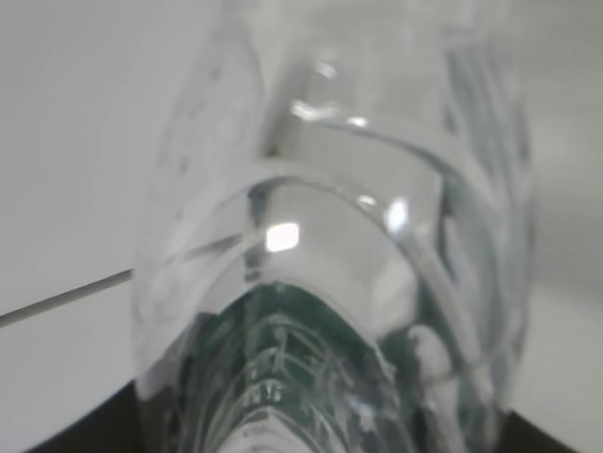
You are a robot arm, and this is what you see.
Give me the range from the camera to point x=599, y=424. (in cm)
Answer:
25 cm
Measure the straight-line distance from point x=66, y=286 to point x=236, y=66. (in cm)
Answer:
19 cm
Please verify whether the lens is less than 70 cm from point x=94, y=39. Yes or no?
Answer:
yes
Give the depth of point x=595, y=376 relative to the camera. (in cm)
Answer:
24 cm
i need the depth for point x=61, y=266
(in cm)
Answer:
31 cm
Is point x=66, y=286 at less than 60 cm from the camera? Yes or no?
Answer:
yes
